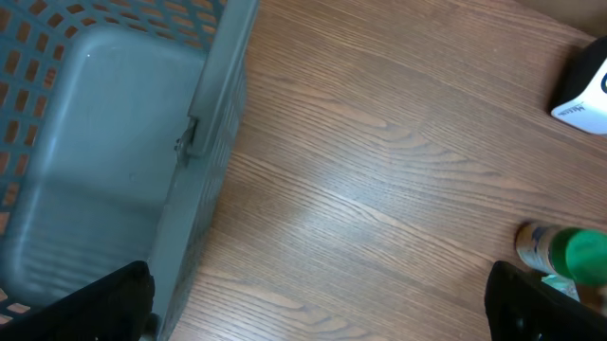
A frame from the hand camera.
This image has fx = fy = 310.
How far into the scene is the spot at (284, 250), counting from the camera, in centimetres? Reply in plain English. The distance between the lens and the spot at (284, 250) is 42.8 centimeters.
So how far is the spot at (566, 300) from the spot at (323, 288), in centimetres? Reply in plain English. The spot at (566, 300) and the spot at (323, 288) sit about 39.1 centimeters from each other.
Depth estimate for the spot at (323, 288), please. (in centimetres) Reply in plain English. Along the camera's viewing axis, the spot at (323, 288) is 42.9 centimeters out.
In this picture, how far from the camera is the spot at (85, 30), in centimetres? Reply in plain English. From the viewpoint of this photo, the spot at (85, 30) is 39.2 centimeters away.
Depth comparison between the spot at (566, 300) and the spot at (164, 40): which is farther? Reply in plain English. Comparing how far the spot at (566, 300) and the spot at (164, 40) are from the camera, the farther is the spot at (164, 40).
